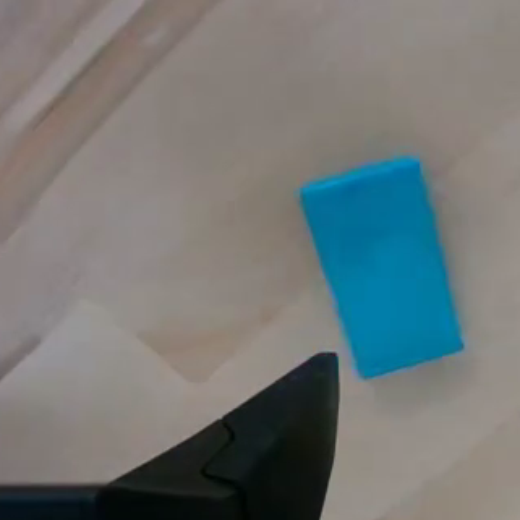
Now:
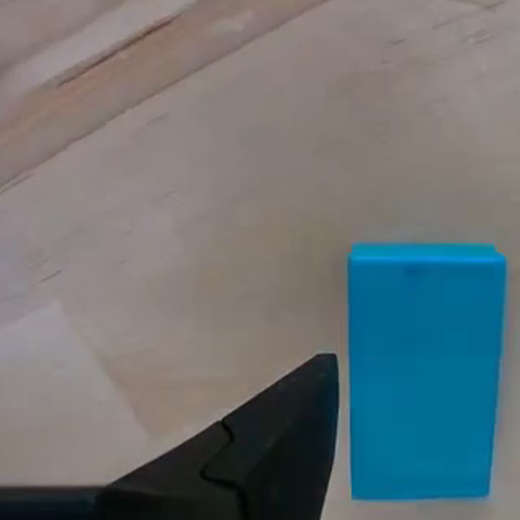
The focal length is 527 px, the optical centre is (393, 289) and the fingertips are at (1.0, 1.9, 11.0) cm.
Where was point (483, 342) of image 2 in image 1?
[419, 227]
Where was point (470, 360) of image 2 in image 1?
[417, 248]
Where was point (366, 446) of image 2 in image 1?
[360, 334]
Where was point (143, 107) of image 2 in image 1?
[107, 123]
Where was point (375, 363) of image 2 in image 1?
[346, 268]
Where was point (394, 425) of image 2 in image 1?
[370, 307]
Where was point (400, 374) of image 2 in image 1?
[362, 269]
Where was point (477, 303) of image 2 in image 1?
[408, 203]
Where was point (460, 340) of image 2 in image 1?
[401, 230]
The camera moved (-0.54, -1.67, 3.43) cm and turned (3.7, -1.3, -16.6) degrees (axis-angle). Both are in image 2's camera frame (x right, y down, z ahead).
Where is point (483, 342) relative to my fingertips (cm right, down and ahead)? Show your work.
In image 1: (419, 227)
Lens distortion: small
Without the rotation = (419, 227) rotated by (-3.7, 1.3, 16.6) degrees = (442, 272)
Shift in y = 272 − 342 = -70 px
Pixels from centre = 272 − 289 = -17 px
Depth = (focal length × move down − pixels from centre × move ahead) / shift = (527 × (-1.67) − (-17) × 3.43) / (-70) = (-880.09 − (-58.31)) / (-70) = -821.78 / (-70) = 11.7 cm
Right of the camera = (x − centre x) × depth / focal length = (483 − 393) × 11.7 / 527 = 2.0 cm
Down from the camera = (y − centre y) × depth / focal length = (342 − 289) × 11.7 / 527 = 1.2 cm
Offset = (right, down, depth) − fingertips = (2.0, 1.2, 11.7) − (1.0, 1.9, 11.0) = (1.0, -0.7, 0.7) cm
Would the fingertips close on that exact spot? maybe
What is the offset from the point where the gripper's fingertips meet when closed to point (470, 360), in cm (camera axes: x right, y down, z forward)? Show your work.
In image 1: (417, 248)
Lens distortion: small
Without the rotation = (417, 248) rotated by (-3.7, 1.3, 16.6) degrees = (435, 292)
Shift in y = 292 − 360 = -68 px
Pixels from centre = 292 − 289 = 3 px
Depth = (focal length × move down − pixels from centre × move ahead) / shift = (527 × (-1.67) − 3 × 3.43) / (-68) = (-880.09 − 10.29) / (-68) = -890.38 / (-68) = 13.1 cm
Right of the camera = (x − centre x) × depth / focal length = (470 − 393) × 13.1 / 527 = 1.9 cm
Down from the camera = (y − centre y) × depth / focal length = (360 − 289) × 13.1 / 527 = 1.8 cm
Offset = (right, down, depth) − fingertips = (1.9, 1.8, 13.1) − (1.0, 1.9, 11.0) = (0.9, -0.1, 2.1) cm
Would the fingertips close on that exact spot? no
